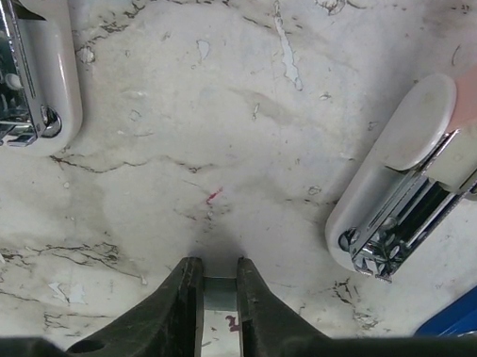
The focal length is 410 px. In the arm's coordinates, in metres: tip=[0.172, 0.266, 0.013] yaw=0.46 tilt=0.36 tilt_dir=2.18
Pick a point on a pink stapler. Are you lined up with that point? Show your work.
Pink stapler: at (471, 155)
Where the gripper would land: (220, 263)
Gap right in the picture ≈ 0.068 m
Gap up in the picture ≈ 0.051 m
Picture right, in the arm's axes = (cos(yaw), sin(yaw)) = (cos(0.46), sin(0.46)) = (0.896, 0.444)
Picture up, in the arm's axes = (-sin(yaw), cos(yaw)) = (-0.444, 0.896)
Move = gap right × picture right + gap up × picture up = 0.068 × (0.896, 0.444) + 0.051 × (-0.444, 0.896) = (0.038, 0.076) m
New position = tip + move = (0.172, 0.266) + (0.038, 0.076) = (0.210, 0.342) m
Length of the move = √(0.038² + 0.076²) = 0.085 m
Lined up (within 0.02 m)? 0.085 ≥ 0.02, so no
